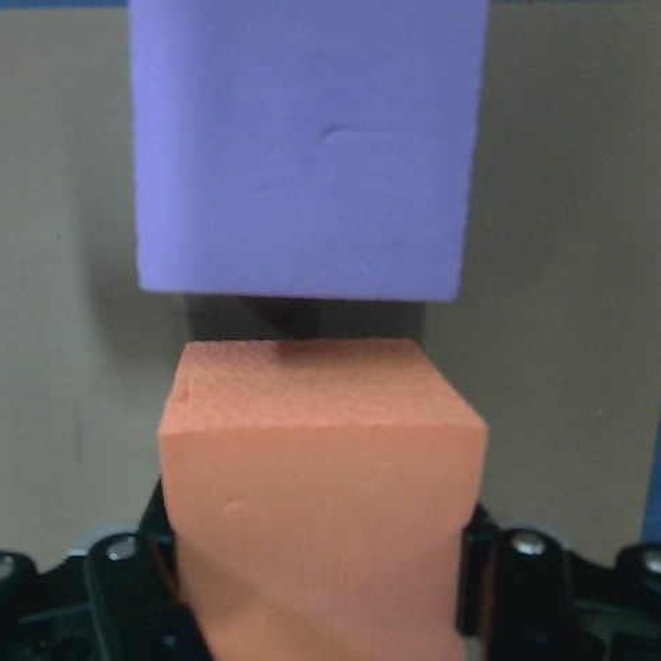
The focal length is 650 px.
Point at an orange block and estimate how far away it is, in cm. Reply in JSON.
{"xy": [321, 460], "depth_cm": 11.8}
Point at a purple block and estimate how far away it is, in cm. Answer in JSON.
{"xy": [306, 127], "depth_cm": 11.0}
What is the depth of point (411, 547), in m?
0.118
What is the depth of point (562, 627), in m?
0.095
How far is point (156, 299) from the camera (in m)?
0.184
